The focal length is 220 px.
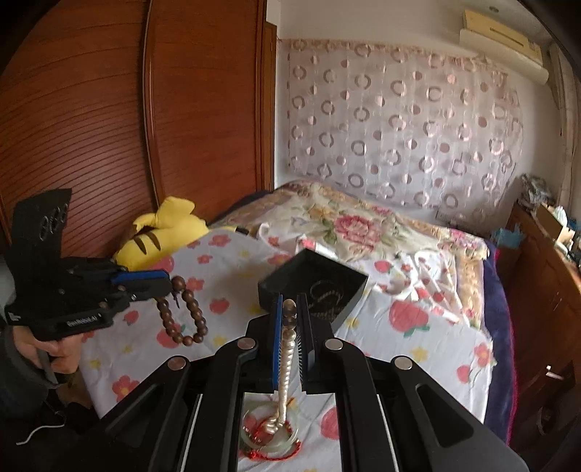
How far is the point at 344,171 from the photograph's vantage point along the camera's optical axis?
2.044 metres

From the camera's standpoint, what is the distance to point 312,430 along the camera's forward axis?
198 mm

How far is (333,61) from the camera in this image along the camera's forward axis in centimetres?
150.5

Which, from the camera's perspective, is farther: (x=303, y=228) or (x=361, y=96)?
(x=361, y=96)

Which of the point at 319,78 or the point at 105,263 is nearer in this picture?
the point at 105,263

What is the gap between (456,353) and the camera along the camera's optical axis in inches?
10.29

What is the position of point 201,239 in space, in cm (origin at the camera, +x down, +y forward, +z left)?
(-1.4, 53.1, 21.9)

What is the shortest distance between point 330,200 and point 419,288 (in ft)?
2.588

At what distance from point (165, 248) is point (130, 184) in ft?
1.128

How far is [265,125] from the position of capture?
1.283 meters

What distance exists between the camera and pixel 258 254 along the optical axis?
0.487 m

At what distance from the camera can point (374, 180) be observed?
1929mm

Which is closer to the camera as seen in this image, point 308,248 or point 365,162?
point 308,248

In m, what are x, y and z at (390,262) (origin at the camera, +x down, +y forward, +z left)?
(0.075, 0.889, -0.431)

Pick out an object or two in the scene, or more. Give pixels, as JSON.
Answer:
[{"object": "jade bangle", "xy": [271, 434]}]

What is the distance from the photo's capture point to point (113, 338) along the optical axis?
0.272 m

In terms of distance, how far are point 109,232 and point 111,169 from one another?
0.834 ft

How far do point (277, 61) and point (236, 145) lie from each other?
1.467m
